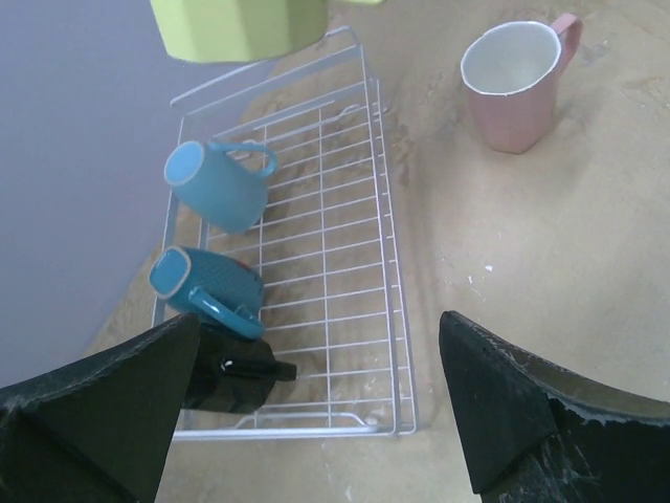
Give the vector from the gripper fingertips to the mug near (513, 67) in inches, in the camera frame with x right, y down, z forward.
(7.2, -8.4, 10.1)
